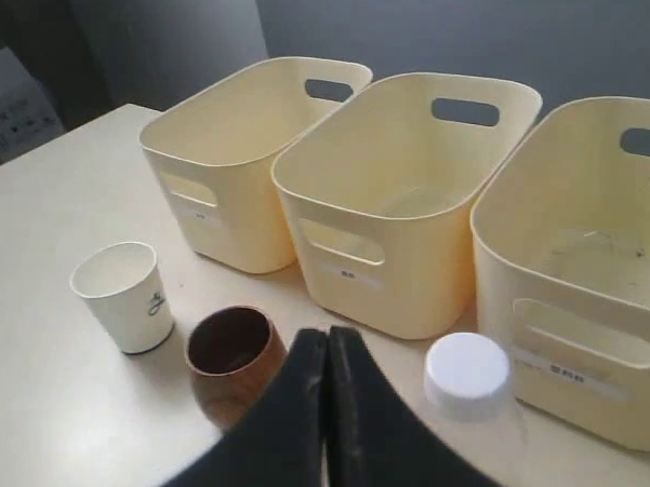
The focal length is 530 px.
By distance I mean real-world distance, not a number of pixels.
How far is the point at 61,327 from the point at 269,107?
35.6cm

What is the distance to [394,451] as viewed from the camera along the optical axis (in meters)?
0.072

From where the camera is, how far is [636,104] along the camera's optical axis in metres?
0.454

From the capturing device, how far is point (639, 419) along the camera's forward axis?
337 mm

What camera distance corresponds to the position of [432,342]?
0.458 m

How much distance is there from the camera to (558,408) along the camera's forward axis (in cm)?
37.4

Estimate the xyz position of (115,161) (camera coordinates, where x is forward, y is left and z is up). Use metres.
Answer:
(0.835, 0.327, 0.128)

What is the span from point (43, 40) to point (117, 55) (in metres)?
0.227

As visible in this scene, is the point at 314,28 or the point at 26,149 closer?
the point at 314,28

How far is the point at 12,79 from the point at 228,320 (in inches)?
59.15

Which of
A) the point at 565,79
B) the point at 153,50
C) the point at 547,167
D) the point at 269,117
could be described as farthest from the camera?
the point at 153,50

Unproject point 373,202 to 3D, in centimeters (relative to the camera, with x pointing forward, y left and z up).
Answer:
(60.6, -5.6, 4.7)

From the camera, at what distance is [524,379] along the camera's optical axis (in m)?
0.378

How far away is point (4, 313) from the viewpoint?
0.582m

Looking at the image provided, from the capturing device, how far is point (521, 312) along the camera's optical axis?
33.8 cm

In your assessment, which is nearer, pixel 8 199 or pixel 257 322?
pixel 257 322

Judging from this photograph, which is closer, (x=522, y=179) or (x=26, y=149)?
(x=522, y=179)

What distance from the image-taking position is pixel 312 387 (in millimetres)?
90

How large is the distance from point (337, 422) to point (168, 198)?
0.504 m

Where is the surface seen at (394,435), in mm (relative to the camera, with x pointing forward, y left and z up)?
(76, -10, -27)

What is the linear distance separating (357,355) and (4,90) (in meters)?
1.774

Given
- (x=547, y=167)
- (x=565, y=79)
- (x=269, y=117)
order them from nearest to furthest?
(x=547, y=167), (x=269, y=117), (x=565, y=79)

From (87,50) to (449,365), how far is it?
1.948 metres
